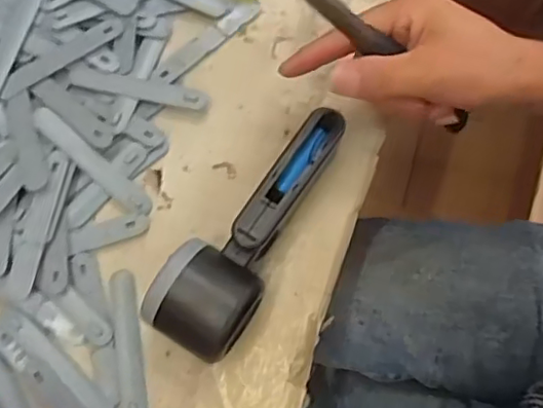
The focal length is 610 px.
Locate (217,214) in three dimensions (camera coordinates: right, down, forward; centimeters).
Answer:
(-3.6, 0.7, 41.2)

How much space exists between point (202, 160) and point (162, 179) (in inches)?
1.17

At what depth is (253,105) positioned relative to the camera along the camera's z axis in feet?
1.397

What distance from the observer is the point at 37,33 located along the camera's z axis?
1.399 ft

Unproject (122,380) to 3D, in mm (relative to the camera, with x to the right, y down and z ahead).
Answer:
(-91, 108, 378)

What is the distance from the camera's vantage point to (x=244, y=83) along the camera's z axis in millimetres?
428

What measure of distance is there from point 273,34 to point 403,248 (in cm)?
19.5

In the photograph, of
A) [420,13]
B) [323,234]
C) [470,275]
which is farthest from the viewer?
[470,275]

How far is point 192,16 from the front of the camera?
1.438 feet

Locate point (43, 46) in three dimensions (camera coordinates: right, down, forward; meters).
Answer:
(-0.157, -0.109, 0.425)

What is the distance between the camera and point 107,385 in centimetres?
37.8

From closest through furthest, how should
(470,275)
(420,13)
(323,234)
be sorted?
(420,13) < (323,234) < (470,275)

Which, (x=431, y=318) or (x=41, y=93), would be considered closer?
(x=41, y=93)

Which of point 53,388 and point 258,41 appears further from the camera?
point 258,41

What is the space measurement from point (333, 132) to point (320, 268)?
0.290 feet

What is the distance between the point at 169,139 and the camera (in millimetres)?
417

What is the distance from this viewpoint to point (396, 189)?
1079 mm

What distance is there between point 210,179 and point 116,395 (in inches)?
5.85

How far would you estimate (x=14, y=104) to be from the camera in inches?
16.31

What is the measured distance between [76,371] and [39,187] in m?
0.118

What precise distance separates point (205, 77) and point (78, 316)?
0.181 metres

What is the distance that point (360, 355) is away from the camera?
1.623ft
